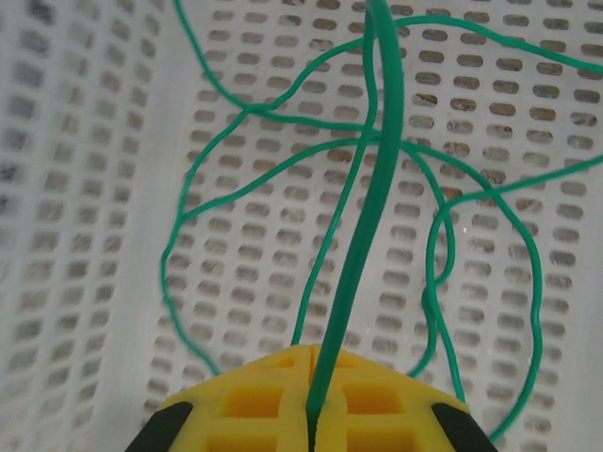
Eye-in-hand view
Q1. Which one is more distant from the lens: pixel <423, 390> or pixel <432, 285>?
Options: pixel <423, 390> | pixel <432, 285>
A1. pixel <432, 285>

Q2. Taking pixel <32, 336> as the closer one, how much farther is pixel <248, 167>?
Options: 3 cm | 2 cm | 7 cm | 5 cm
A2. 3 cm

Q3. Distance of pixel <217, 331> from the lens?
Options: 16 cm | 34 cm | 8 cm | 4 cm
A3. 16 cm

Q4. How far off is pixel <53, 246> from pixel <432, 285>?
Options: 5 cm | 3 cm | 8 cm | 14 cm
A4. 14 cm

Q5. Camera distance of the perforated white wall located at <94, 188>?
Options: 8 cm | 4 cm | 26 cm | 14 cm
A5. 14 cm

